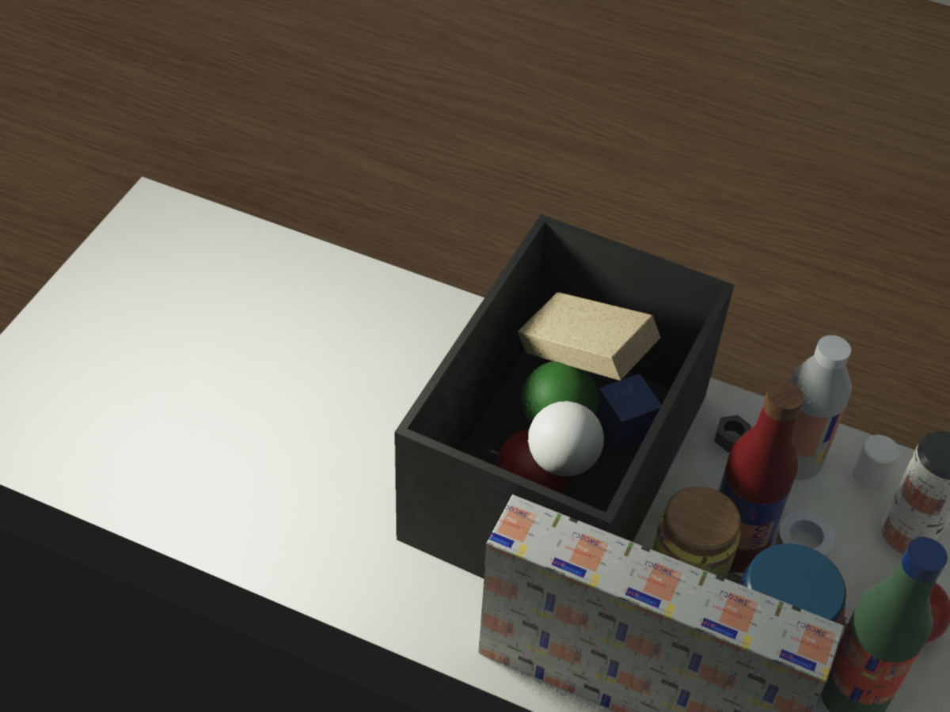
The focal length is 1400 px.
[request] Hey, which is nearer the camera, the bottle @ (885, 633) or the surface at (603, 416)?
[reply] bottle @ (885, 633)
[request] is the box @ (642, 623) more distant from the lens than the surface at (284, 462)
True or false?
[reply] false
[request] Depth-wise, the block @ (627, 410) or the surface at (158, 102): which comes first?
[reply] block @ (627, 410)
